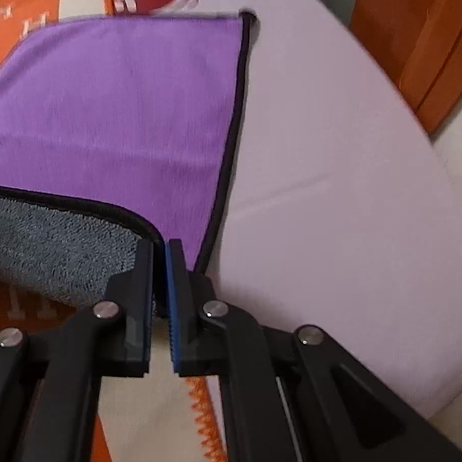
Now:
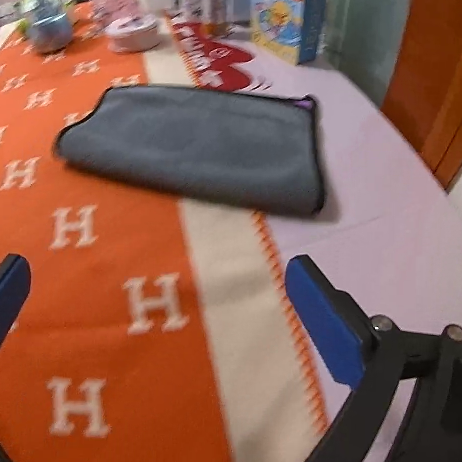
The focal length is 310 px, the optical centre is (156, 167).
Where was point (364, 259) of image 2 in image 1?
[293, 241]
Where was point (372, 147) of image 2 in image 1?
[327, 73]
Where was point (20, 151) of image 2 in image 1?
out of view
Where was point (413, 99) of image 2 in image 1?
[388, 12]
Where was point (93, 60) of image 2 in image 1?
[9, 4]
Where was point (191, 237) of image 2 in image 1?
hidden
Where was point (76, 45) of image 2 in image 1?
out of view
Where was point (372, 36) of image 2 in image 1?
out of view
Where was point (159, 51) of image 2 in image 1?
out of view
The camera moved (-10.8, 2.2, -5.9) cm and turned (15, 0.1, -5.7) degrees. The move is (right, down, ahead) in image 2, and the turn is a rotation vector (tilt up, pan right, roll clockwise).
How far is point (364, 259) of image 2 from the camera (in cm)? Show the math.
In image 1: (293, 241)
Lens distortion: too large to triangulate
Estimated depth ≈ 23.1 cm
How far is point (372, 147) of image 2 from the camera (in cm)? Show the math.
In image 1: (327, 73)
Lens distortion: too large to triangulate
Estimated depth ≈ 32.8 cm
